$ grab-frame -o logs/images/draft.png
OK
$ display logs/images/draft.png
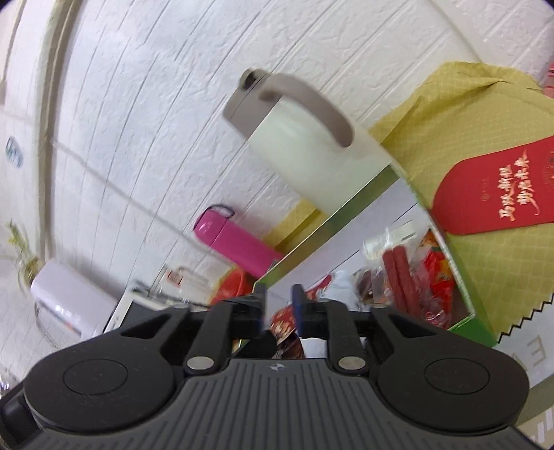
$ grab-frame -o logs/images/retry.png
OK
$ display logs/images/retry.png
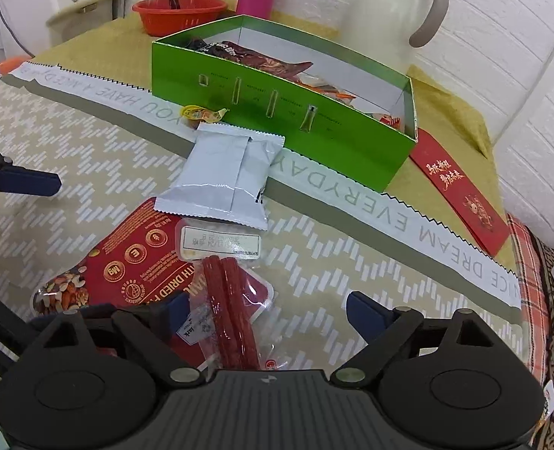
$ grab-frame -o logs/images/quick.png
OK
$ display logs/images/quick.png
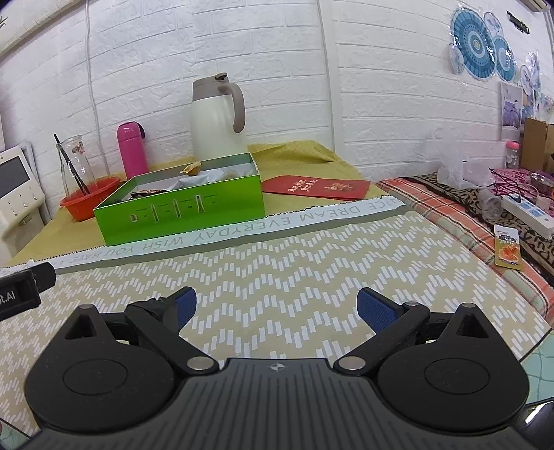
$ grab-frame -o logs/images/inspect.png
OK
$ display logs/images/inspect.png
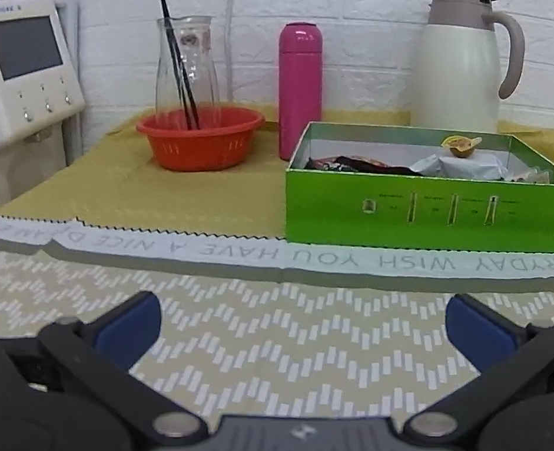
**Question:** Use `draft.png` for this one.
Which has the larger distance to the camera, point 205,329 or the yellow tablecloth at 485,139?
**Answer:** The yellow tablecloth at 485,139

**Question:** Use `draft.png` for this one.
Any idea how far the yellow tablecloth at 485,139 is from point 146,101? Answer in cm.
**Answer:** 52.0 cm

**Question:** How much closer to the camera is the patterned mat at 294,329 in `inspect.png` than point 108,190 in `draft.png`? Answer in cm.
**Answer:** 22.0 cm

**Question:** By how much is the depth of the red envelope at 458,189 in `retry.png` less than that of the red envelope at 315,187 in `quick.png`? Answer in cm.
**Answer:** 17.4 cm

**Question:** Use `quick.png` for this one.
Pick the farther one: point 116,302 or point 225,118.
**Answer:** Point 225,118

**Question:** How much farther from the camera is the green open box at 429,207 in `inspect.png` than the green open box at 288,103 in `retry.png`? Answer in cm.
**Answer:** 12.9 cm

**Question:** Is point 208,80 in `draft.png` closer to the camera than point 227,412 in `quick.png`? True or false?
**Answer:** False

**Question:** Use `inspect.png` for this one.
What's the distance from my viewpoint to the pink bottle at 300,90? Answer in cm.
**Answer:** 58.1 cm

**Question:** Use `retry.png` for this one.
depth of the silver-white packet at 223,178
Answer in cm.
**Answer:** 19.0 cm

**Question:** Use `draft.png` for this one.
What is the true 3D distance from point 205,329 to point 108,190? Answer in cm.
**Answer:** 58.3 cm

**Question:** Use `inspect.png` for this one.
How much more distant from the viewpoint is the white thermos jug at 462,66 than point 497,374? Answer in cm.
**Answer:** 43.2 cm

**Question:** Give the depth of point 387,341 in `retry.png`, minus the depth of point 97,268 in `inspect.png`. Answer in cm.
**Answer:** -28.1 cm

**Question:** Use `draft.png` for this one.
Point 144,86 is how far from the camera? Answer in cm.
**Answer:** 36.3 cm

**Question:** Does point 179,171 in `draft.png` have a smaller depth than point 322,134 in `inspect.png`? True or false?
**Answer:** True

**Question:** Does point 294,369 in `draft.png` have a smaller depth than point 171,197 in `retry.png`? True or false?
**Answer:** True

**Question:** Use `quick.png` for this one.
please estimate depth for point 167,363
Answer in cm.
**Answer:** 5.2 cm

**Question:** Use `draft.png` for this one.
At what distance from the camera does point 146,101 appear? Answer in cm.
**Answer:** 38.1 cm

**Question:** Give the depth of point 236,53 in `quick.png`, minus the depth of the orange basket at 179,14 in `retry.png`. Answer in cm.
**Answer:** 20.4 cm

